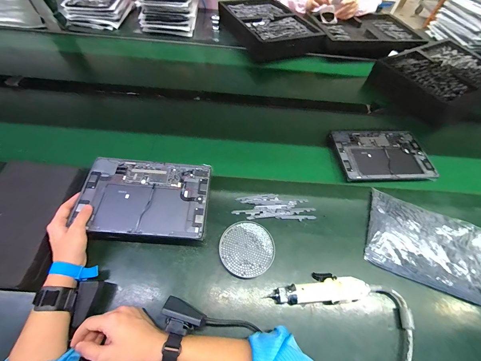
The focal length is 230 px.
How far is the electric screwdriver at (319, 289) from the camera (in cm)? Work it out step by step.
Edges: (263, 296), (367, 294)
Actual span across the line of sight ≈ 20.5 cm
Span in the image = √((367 − 263)² + (296 − 294)²) = 104 px
Depth = focal length × actual span / span in the image = 230 × 20.5 / 104 = 45.3 cm
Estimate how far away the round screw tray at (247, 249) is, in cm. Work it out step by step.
Edges: (247, 220), (247, 278)
Actual span across the line of sight ≈ 12.4 cm
Span in the image = 278 − 220 = 58 px
Depth = focal length × actual span / span in the image = 230 × 12.4 / 58 = 49.2 cm
